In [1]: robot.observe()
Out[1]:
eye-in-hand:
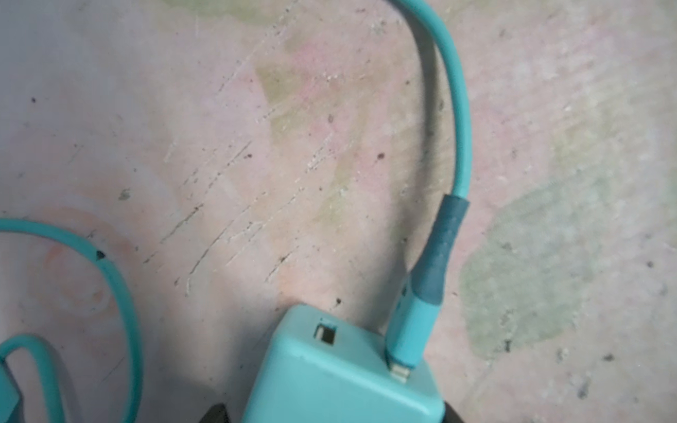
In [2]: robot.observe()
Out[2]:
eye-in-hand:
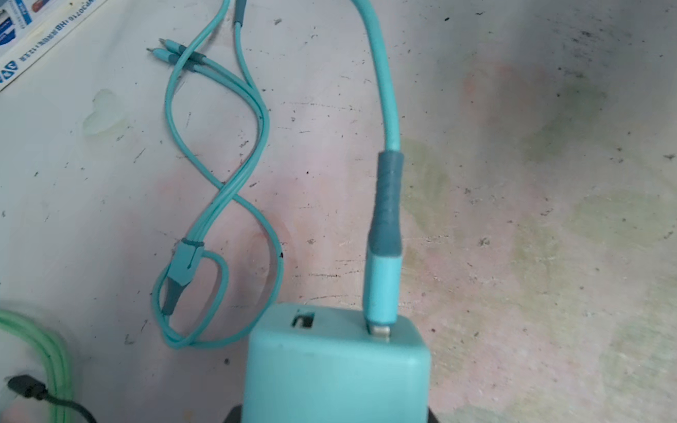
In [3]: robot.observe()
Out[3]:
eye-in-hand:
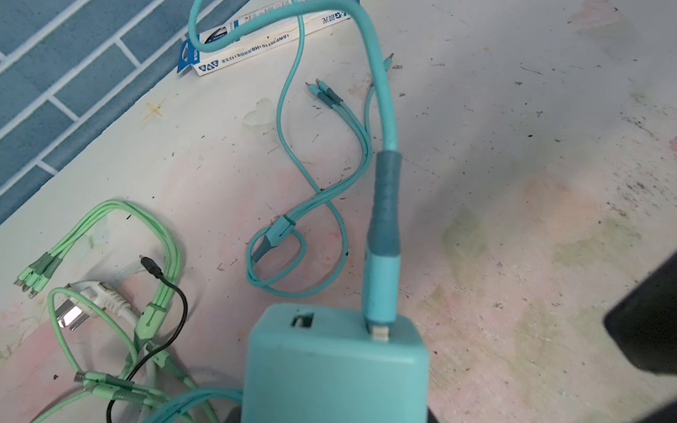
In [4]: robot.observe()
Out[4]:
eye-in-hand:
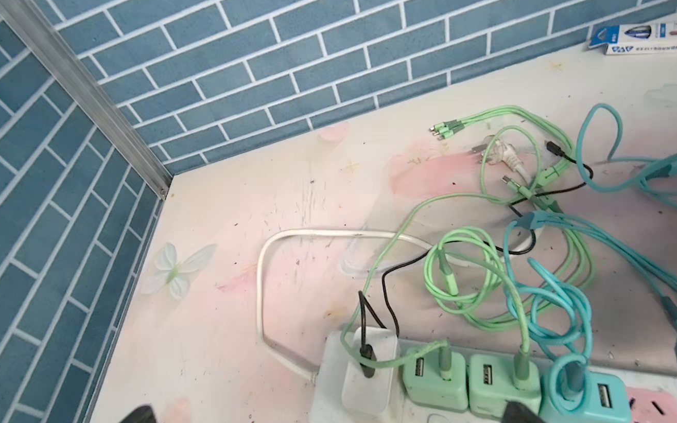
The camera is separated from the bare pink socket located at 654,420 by 226 millimeters.
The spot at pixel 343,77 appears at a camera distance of 585 millimeters.
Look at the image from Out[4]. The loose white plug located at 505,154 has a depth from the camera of 423 millimeters.
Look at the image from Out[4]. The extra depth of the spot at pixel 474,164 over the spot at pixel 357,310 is 87 millimeters.
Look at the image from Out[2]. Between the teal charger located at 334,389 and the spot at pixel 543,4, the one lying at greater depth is the spot at pixel 543,4.
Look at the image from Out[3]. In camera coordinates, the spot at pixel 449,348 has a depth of 211 millimeters.
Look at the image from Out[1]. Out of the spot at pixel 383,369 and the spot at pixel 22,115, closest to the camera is the spot at pixel 383,369.
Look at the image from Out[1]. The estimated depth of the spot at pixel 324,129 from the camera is 93 millimeters.
